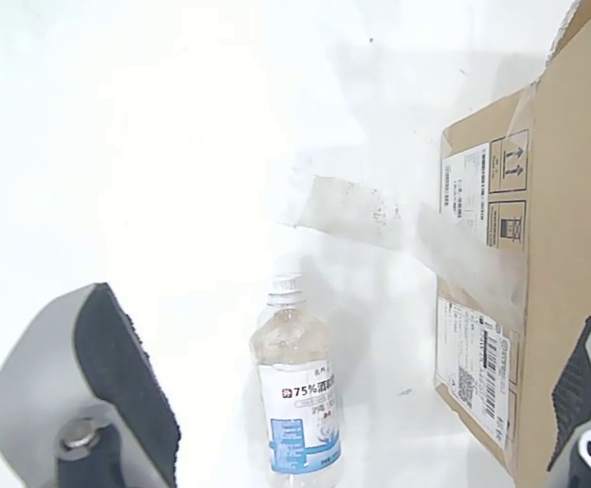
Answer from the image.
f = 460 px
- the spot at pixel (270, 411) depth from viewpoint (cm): 35
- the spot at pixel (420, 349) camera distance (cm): 41
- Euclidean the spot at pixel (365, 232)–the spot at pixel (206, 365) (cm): 18
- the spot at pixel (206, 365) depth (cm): 40
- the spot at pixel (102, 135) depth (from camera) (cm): 38
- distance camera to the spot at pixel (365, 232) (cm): 39
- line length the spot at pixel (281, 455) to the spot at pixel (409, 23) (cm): 37
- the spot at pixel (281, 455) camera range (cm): 35
